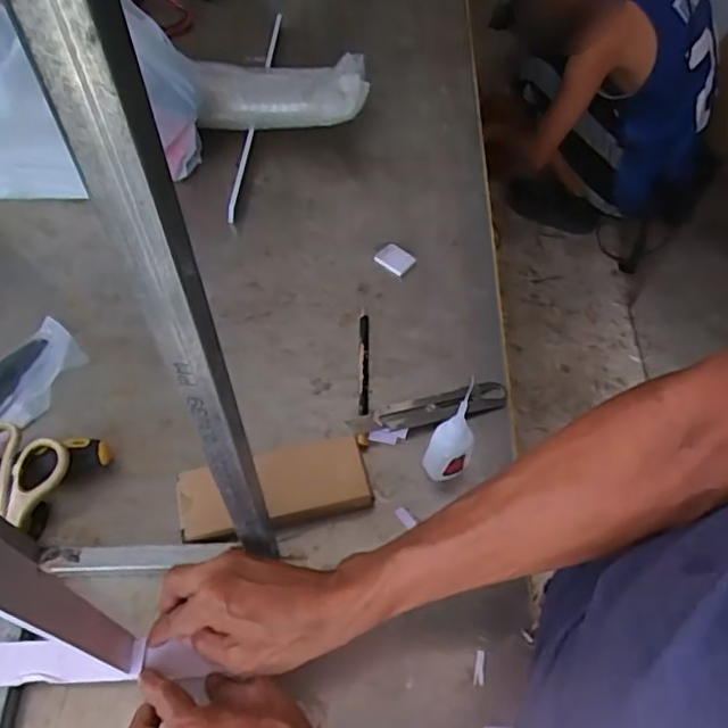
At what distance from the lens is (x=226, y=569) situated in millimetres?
422

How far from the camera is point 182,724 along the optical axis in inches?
14.87

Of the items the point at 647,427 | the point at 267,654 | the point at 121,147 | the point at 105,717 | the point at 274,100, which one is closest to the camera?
the point at 121,147

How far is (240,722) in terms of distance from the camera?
1.235ft

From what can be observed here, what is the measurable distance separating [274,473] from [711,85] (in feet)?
4.604

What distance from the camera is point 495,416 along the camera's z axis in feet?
1.986

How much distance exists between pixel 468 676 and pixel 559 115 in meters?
1.288

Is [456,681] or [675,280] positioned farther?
[675,280]

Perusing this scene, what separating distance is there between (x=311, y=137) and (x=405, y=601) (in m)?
0.589

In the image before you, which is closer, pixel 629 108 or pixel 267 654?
pixel 267 654

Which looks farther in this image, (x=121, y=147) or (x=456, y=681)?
(x=456, y=681)

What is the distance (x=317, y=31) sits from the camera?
0.947m

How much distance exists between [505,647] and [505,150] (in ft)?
4.612

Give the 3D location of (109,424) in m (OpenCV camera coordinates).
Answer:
(-0.229, 0.055, 0.576)

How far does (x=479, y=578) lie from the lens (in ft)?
1.299

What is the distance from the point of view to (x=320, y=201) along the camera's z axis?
2.469 ft

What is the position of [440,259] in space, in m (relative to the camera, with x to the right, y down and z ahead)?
(0.085, -0.115, 0.710)

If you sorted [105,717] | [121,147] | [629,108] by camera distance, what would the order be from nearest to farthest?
[121,147] → [105,717] → [629,108]

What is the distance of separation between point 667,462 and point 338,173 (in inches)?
21.43

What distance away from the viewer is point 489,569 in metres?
0.391

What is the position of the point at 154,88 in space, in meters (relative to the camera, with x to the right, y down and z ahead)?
(-0.214, -0.281, 0.653)

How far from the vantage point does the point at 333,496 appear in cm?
53.3

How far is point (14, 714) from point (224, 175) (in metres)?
0.572
